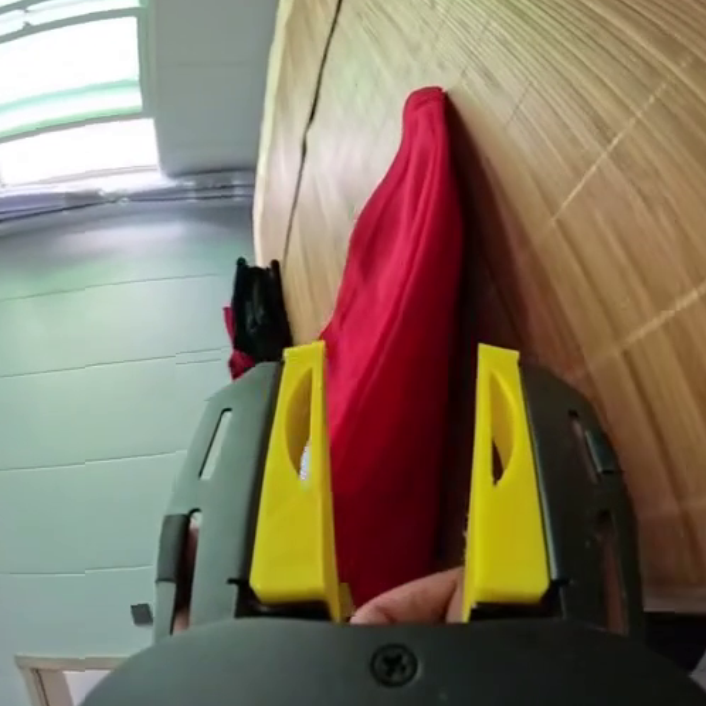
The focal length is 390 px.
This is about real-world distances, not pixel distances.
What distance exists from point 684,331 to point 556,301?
0.067m

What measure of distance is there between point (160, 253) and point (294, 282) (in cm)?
202.5

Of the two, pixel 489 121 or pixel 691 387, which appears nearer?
pixel 691 387

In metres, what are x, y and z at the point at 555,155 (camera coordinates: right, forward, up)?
(0.093, 0.158, 0.095)

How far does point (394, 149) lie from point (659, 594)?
1.237 feet

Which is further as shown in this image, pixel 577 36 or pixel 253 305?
pixel 253 305

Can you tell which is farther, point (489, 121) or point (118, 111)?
point (118, 111)

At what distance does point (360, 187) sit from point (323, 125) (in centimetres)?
23.5

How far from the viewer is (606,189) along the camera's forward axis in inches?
5.25

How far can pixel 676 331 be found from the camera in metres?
0.109

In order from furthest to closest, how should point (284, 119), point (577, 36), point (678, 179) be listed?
point (284, 119) → point (577, 36) → point (678, 179)

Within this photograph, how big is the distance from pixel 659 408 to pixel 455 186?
6.66 inches

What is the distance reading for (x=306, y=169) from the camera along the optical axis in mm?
714

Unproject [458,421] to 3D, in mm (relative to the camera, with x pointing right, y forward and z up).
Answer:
(68, 247, -44)

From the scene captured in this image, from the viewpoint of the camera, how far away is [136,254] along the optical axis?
2.464 m

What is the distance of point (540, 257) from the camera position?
17.6 centimetres

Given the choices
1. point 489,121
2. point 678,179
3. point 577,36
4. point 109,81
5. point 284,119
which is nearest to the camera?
point 678,179

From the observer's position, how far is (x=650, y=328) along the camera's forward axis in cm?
12.1

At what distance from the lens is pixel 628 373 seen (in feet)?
0.430

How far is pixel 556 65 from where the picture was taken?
0.475ft

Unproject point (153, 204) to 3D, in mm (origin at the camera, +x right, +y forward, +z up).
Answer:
(-1441, 2559, 1048)

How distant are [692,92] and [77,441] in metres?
2.519

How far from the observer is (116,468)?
1.889m
